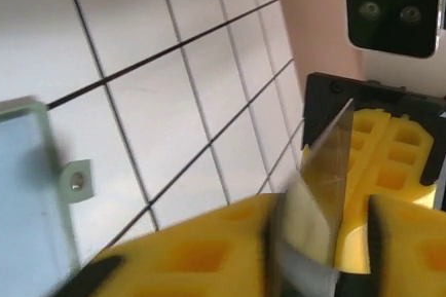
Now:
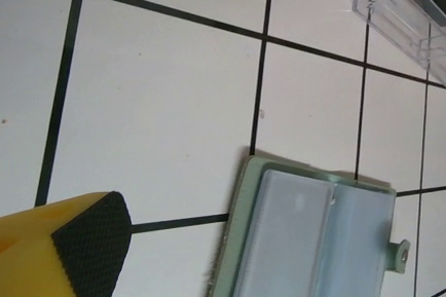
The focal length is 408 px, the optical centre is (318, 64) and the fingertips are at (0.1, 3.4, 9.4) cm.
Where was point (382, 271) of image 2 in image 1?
[59, 209]
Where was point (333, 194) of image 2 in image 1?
out of view
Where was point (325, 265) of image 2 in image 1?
out of view
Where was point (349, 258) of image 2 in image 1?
out of view
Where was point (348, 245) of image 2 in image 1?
out of view
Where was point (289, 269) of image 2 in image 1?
out of view
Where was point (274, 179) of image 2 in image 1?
out of view
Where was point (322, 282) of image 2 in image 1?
out of view
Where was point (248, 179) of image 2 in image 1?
out of view
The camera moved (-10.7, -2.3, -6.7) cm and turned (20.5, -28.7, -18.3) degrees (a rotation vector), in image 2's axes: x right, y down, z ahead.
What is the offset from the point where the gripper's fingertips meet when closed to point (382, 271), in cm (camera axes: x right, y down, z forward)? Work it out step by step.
Same point in image 1: (59, 209)
Lens distortion: small
With the camera's turn undone = (59, 209) rotated by (-20.5, 28.7, 18.3) degrees = (219, 292)
Shift in x = 219 - 382 = -163 px
Pixels from centre = 219 - 318 = -99 px
Depth = (focal length · move right - pixels from centre · move ahead) / shift = (408 · (-10.7) - (-99) · (-6.7)) / (-163) = (-4365.6 - 663.3) / (-163) = -5028.9 / (-163) = 30.9 cm
Right of the camera ≈ 4.9 cm
Down from the camera ≈ 15.9 cm
From the fingertips = (right, down, depth) - fingertips = (4.9, 15.9, 30.9) - (0.1, 3.4, 9.4) = (4.8, 12.5, 21.5) cm
Between the fingers? no
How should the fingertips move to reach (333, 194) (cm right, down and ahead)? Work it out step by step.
Same point in image 1: out of view, so can't triangulate
Depth ≈ 26.2 cm
Right of the camera = (x - centre x) · depth / focal length = (333 - 318) · 26.2 / 408 = 1.0 cm
Down from the camera = (y - centre y) · depth / focal length = (194 - 64) · 26.2 / 408 = 8.3 cm
From the fingertips = (right, down, depth) - fingertips = (1.0, 8.3, 26.2) - (0.1, 3.4, 9.4) = (0.9, 4.9, 16.8) cm
Between the fingers? no
